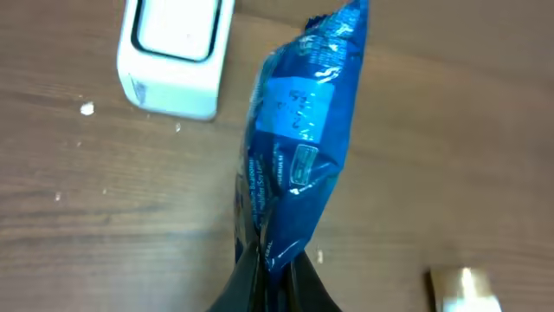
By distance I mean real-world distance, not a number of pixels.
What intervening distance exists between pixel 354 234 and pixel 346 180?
57 millimetres

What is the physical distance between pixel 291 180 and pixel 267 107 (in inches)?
0.86

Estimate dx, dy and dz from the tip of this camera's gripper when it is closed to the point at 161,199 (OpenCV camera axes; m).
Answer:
(-0.107, 0.008, 0.171)

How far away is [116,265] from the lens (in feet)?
0.79

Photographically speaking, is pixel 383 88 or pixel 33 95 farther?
pixel 383 88

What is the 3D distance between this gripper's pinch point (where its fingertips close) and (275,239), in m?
0.02

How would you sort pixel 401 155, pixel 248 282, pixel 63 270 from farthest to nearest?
1. pixel 401 155
2. pixel 63 270
3. pixel 248 282

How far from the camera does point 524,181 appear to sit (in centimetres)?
35.4

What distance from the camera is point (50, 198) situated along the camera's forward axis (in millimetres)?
249

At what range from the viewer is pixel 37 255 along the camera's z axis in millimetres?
233

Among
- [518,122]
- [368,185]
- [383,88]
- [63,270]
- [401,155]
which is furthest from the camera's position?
[518,122]

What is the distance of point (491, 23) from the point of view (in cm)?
44.5

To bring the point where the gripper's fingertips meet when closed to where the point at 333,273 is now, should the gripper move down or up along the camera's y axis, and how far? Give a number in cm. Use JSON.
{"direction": "down", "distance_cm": 8.1}

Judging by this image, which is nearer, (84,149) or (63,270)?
(63,270)

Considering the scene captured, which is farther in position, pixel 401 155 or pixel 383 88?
pixel 383 88

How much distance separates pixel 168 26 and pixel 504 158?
0.42 metres

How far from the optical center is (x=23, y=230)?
0.24 metres

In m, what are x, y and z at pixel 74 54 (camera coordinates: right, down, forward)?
(-0.215, -0.108, 0.298)

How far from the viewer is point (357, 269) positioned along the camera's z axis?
0.28m

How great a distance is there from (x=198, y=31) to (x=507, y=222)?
40.1 centimetres

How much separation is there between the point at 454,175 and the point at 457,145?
4.3cm

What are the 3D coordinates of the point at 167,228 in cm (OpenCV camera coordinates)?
(-9.9, 6.8, 25.9)

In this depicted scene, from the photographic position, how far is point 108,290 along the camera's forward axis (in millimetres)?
234

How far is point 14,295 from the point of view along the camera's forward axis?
22.2 centimetres

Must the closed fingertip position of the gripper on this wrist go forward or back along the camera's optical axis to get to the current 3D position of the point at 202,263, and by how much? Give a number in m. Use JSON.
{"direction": "forward", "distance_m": 0.160}

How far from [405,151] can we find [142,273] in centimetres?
30.7

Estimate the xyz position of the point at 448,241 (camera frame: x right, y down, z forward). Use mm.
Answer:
(193, 96, 308)
